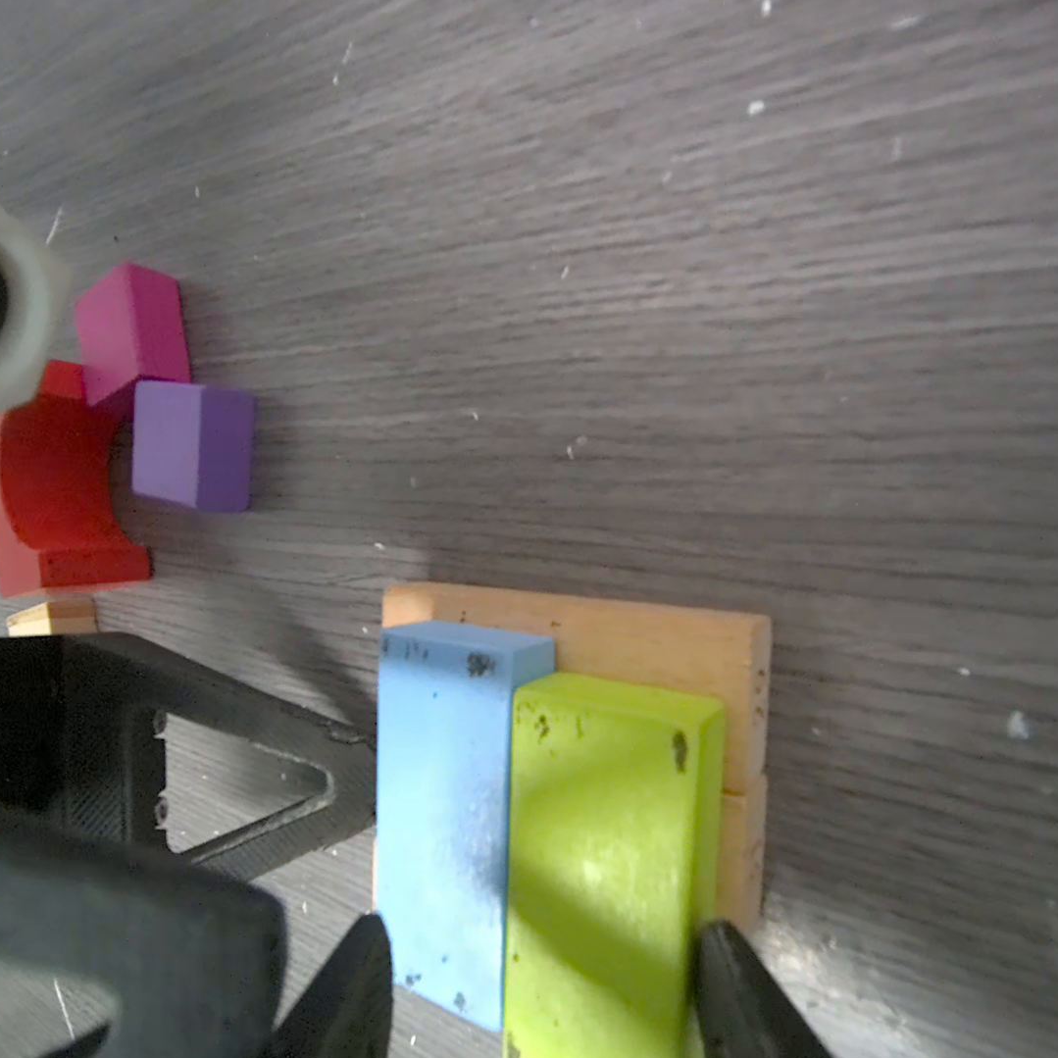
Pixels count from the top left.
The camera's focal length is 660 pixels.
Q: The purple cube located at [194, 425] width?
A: 3.2 centimetres
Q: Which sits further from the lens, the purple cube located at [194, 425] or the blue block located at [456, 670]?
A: The purple cube
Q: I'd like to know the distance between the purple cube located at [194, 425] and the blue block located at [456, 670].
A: 10.2 centimetres
